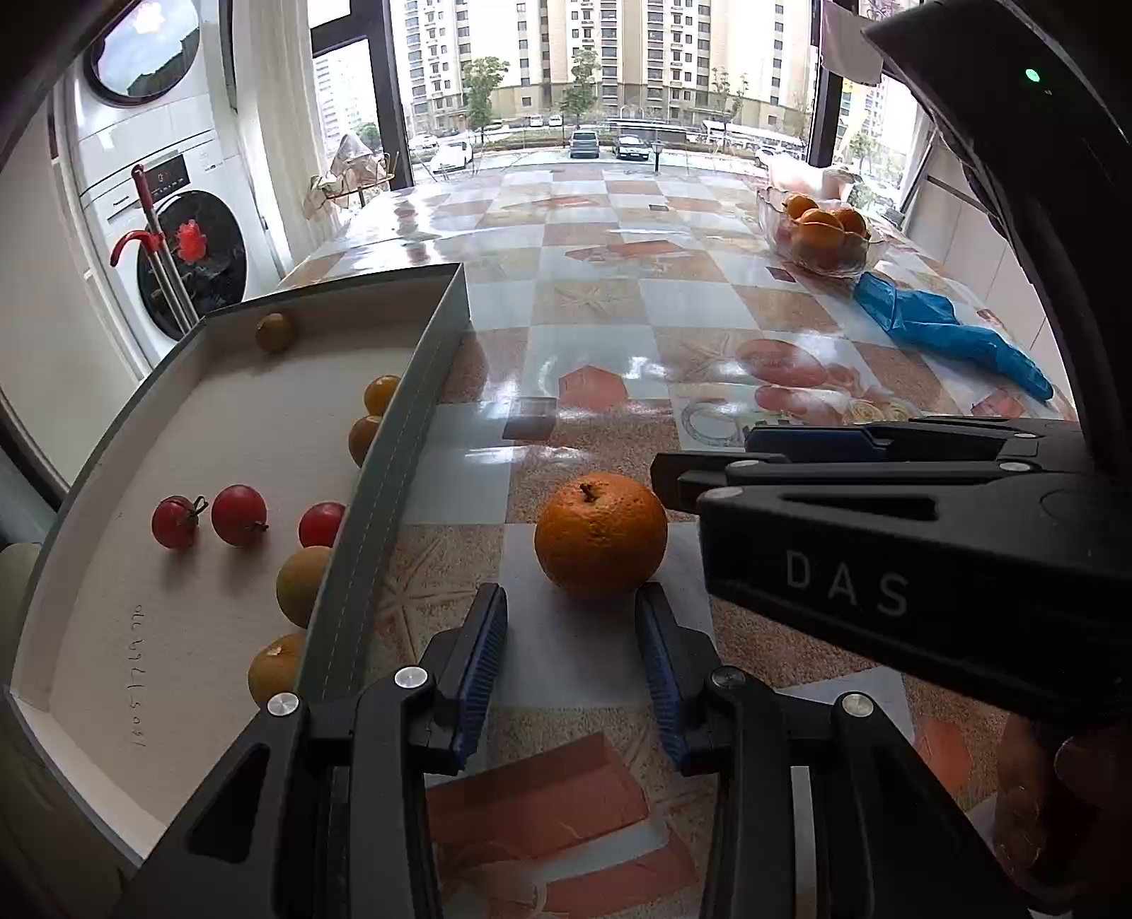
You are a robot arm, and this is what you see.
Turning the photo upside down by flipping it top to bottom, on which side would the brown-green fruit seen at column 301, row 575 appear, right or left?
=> Left.
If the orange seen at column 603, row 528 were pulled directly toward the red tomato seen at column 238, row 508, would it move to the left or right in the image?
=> Left.
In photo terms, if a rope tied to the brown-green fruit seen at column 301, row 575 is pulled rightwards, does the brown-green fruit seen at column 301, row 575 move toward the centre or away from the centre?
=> Toward the centre.
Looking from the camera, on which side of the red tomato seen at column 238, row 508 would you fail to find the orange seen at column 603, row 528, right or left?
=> Left.
